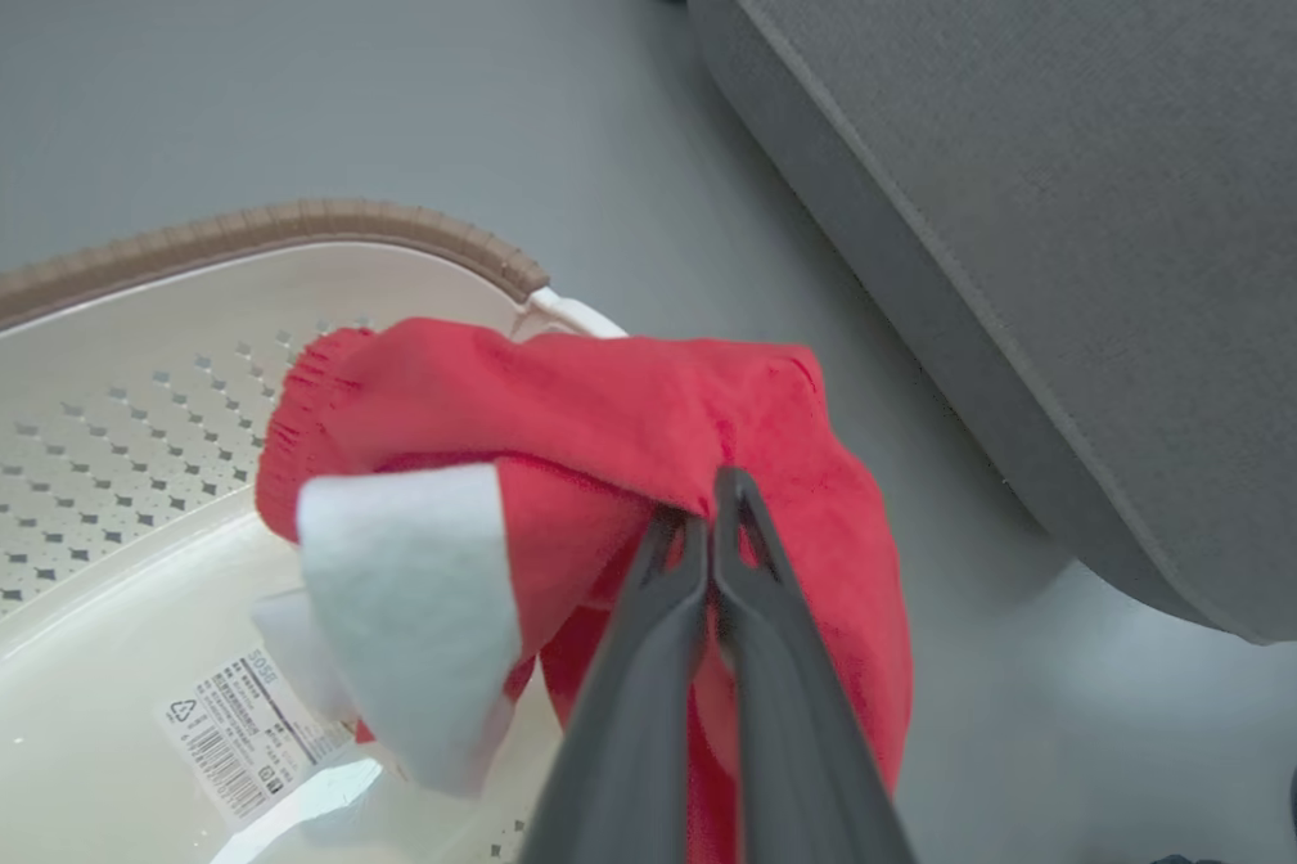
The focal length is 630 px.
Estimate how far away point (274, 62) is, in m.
0.36
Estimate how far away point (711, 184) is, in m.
0.46
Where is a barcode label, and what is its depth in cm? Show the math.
Pixel: (239, 724)
Edge pixels: (206, 675), (294, 787)
Apparent span = sqrt((294 - 206)^2 + (787 - 675)^2) = 142 px
Physical span: about 5.9 cm
Depth = focal length * physical span / apparent span = 630 * 5.9 / 142 = 26.2 cm
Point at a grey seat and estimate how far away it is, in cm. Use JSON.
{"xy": [1181, 210], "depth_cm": 24.3}
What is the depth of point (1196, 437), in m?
0.28
